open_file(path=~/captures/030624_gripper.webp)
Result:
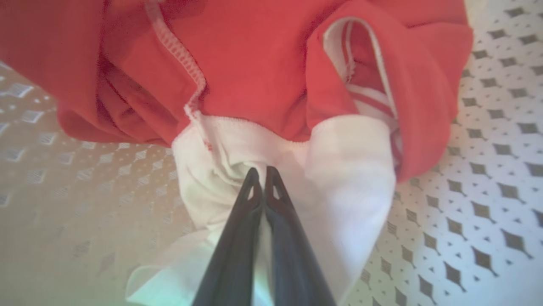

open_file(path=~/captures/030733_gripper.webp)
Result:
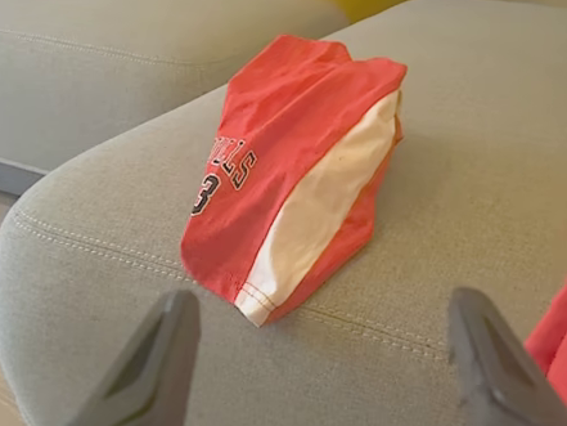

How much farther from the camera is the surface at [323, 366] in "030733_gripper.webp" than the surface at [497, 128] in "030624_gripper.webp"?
30.6 centimetres
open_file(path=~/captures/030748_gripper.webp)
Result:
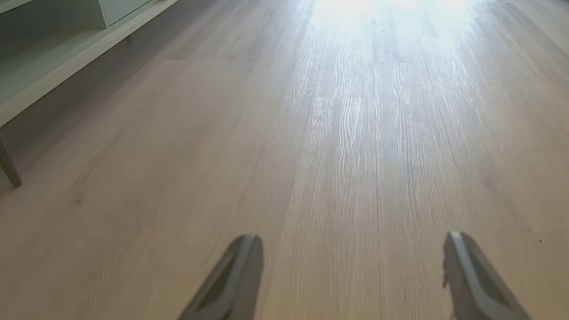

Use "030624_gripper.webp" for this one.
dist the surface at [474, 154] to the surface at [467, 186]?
Roughly 1.8 centimetres
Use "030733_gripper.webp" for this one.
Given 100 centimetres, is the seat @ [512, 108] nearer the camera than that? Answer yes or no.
Yes
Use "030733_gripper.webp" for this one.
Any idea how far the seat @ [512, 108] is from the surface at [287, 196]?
Roughly 32.0 centimetres
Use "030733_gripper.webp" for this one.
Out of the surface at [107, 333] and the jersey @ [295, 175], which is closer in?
The jersey @ [295, 175]
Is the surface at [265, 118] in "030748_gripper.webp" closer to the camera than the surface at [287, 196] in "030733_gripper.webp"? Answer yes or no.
No
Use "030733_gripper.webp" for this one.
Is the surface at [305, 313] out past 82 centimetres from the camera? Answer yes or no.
No
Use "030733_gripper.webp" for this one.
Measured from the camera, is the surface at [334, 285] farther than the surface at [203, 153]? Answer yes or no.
No
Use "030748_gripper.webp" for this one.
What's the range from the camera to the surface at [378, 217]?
Roughly 87.4 centimetres
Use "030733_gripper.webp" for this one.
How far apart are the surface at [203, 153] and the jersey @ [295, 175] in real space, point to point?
Roughly 14.6 centimetres
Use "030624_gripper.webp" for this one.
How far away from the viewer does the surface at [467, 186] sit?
Roughly 10.1 centimetres
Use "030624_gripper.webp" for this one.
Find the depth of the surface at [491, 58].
Roughly 11.0 centimetres
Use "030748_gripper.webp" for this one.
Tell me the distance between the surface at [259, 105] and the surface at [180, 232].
Roughly 55.7 centimetres
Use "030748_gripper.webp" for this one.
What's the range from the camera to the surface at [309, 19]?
Roughly 209.1 centimetres
